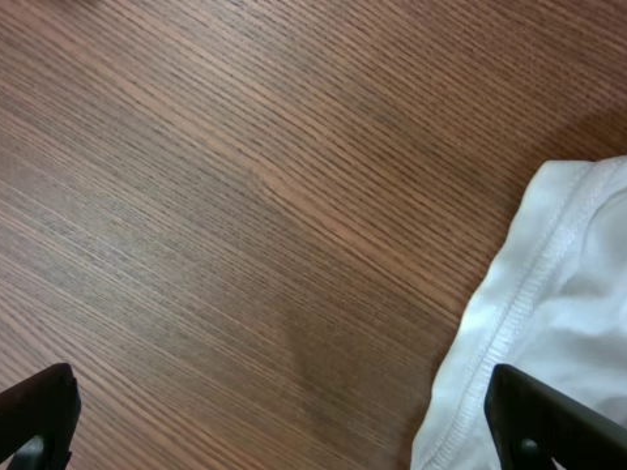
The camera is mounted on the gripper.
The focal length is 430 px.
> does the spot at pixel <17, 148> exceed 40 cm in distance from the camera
no
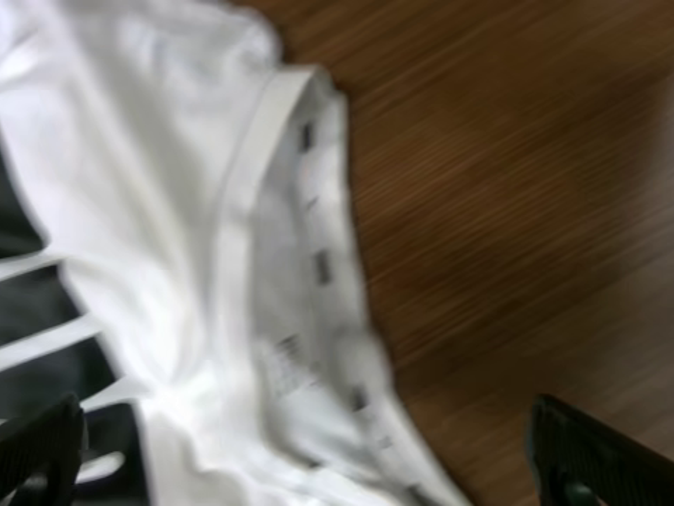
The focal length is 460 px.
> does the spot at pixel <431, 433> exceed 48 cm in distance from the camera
no
